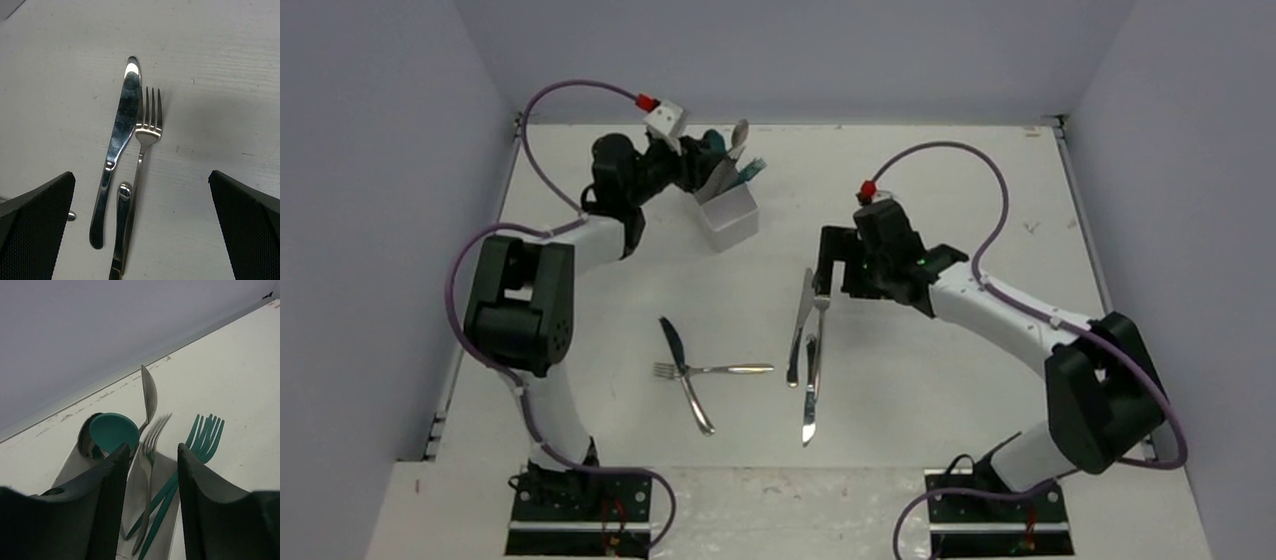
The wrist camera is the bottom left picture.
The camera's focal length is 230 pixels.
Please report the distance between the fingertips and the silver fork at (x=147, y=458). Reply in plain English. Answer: Roughly 7.7 centimeters.
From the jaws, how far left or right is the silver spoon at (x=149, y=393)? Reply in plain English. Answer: For the silver spoon at (x=149, y=393): 0.3 centimeters left.
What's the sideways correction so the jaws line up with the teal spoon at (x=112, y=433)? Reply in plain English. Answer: Around 3.4 centimeters left.
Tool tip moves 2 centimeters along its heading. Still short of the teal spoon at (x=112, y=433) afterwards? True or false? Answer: true
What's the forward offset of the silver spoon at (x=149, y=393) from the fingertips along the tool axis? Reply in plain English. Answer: Looks like 6.0 centimeters.
